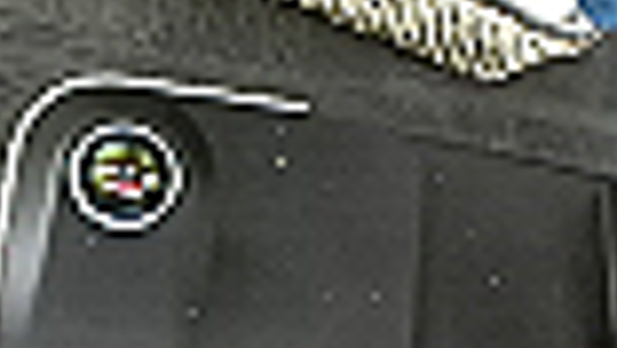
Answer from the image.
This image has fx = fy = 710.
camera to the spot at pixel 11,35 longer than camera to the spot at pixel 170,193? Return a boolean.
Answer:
true
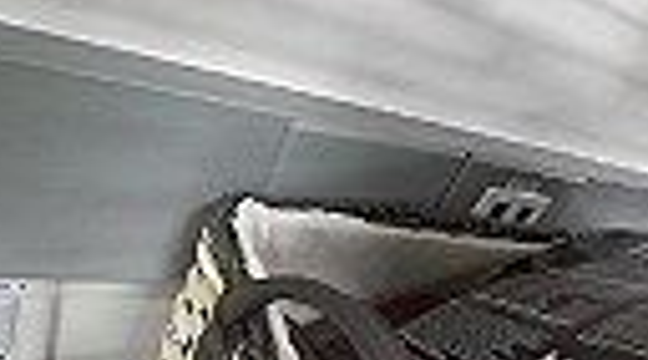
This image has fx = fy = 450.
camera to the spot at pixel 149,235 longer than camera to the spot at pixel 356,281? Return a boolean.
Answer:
false
